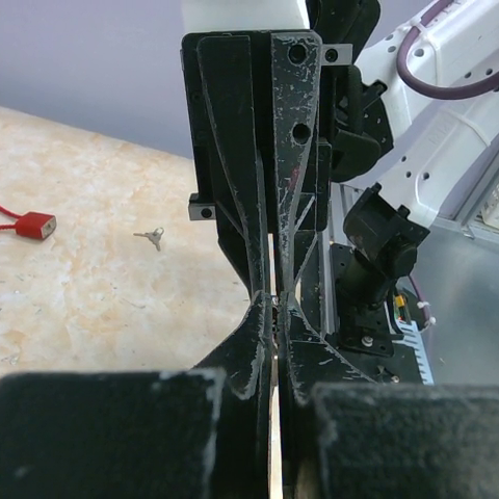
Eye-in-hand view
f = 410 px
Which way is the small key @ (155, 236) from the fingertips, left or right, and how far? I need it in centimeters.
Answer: 16 cm left
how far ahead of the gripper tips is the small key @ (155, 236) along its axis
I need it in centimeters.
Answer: 27 cm
